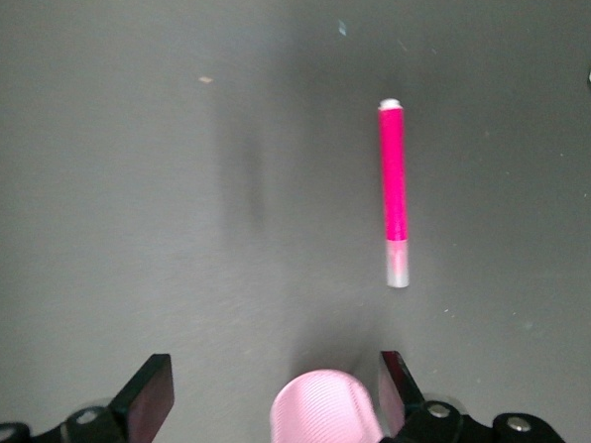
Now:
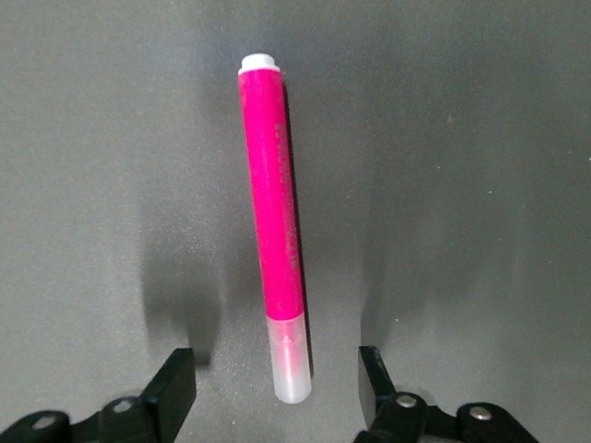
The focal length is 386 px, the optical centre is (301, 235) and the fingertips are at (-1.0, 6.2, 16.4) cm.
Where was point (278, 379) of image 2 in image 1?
[390, 274]
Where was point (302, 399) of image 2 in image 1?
[405, 285]
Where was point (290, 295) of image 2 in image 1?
[401, 226]
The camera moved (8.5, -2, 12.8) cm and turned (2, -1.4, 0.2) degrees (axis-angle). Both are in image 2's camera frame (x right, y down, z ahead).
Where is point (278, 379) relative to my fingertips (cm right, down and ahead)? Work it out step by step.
Same point in image 1: (390, 274)
Lens distortion: small
Corrected for the turn = (390, 274) rotated by (-2, 1.4, -0.2) degrees = (401, 288)
Shift in x = 401 - 278 = 123 px
Pixels from centre = 401 - 301 = 100 px
Depth = (focal length * move right - pixels from centre * move ahead) / shift = (386 * 8.5 - 100 * 12.8) / 123 = (3281 - 1280) / 123 = 2001 / 123 = 16.3 cm
Right of the camera = (x - centre x) * depth / focal length = (278 - 301) * 16.3 / 386 = -1.0 cm
Down from the camera = (y - centre y) * depth / focal length = (379 - 235) * 16.3 / 386 = 6.1 cm
Offset = (right, down, depth) - fingertips = (-1.0, 6.1, 16.3) - (-1.0, 6.2, 16.4) = (0.0, -0.1, -0.1) cm
Would closing now pinch that exact spot? yes
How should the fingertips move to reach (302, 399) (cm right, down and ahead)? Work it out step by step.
Same point in image 1: (405, 285)
Lens distortion: small
Corrected for the turn = (405, 285) rotated by (-2, 1.4, -0.2) degrees = (416, 299)
Shift in x = 416 - 302 = 114 px
Pixels from centre = 416 - 301 = 115 px
Depth = (focal length * move right - pixels from centre * move ahead) / shift = (386 * 8.5 - 115 * 12.8) / 114 = (3281 - 1472) / 114 = 1809 / 114 = 15.9 cm
Right of the camera = (x - centre x) * depth / focal length = (302 - 301) * 15.9 / 386 = 0.0 cm
Down from the camera = (y - centre y) * depth / focal length = (399 - 235) * 15.9 / 386 = 6.8 cm
Offset = (right, down, depth) - fingertips = (0.0, 6.8, 15.9) - (-1.0, 6.2, 16.4) = (1.0, 0.6, -0.5) cm
Would closing now pinch that exact spot? yes
